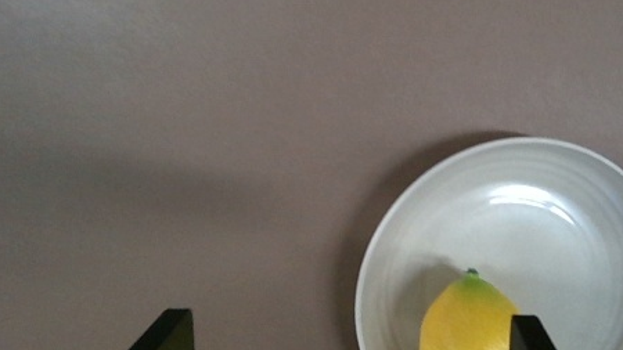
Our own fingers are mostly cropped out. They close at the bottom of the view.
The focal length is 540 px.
Still short of the lemon after the jaws advance 5.1 centimetres straight ahead? Answer yes or no. Answer: Yes
Does the end effector have to travel left to line up with the cream plate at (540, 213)? Answer yes or no. Answer: No
Along the line the hand is pointing, how far ahead of the fingertips does the cream plate lie, in cm? Use a full sentence. Answer: The approach-axis offset between the TCP and the cream plate is 16.6 centimetres.
Does the extended centerline of the gripper come within 3 centimetres of the lemon? Answer yes or no. Answer: No
